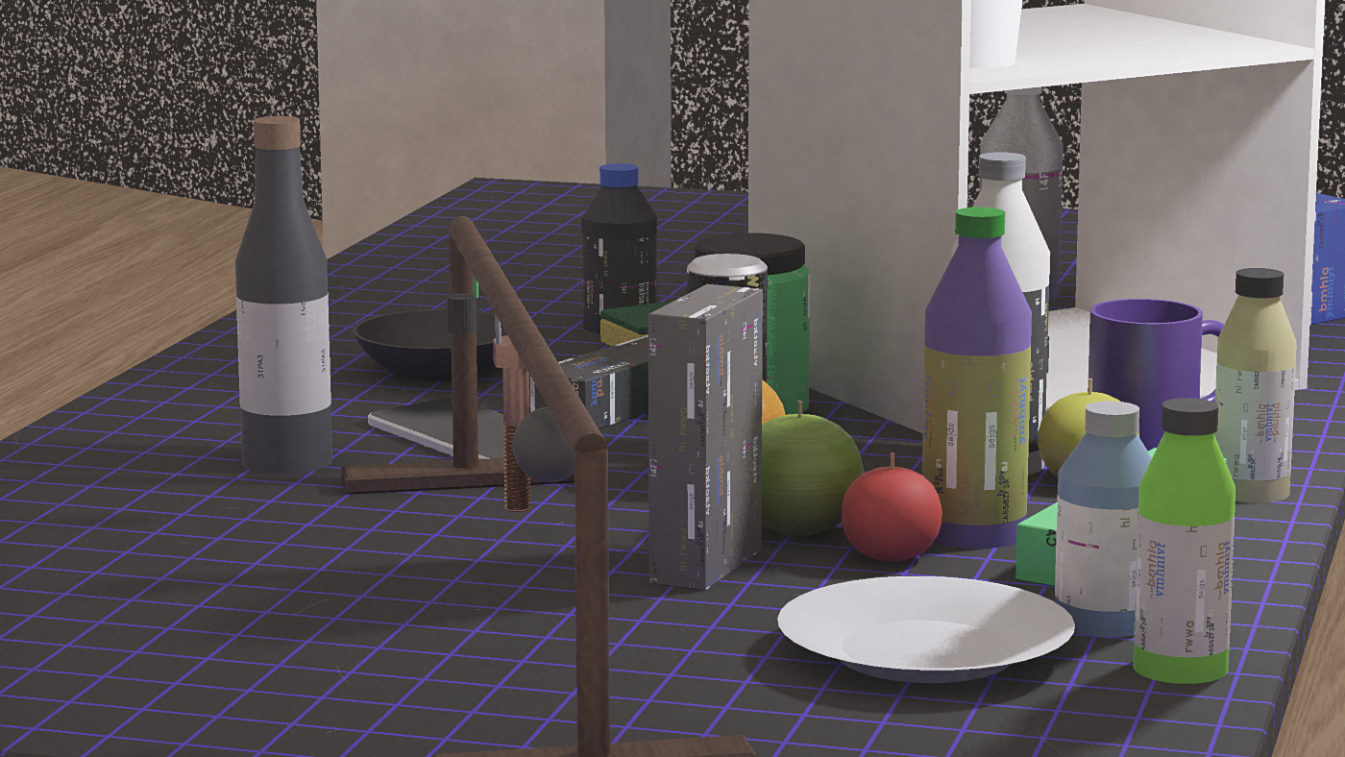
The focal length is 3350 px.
Based on this photo, what's the distance between the bolt at x=511, y=419 and the plate at x=926, y=626? Answer in a sentence.
The direct distance between the bolt at x=511, y=419 and the plate at x=926, y=626 works out to 0.29 m.
What depth does the camera see the spot at x=806, y=399 at? Answer in a sentence.
In this image, the depth of the spot at x=806, y=399 is roughly 2.34 m.
Is it the spot at x=1203, y=582 or the cap at x=461, y=313 that's farther from the camera? Answer in a sentence.
In terms of distance to the camera, between the spot at x=1203, y=582 and the cap at x=461, y=313 the larger belongs to the cap at x=461, y=313.
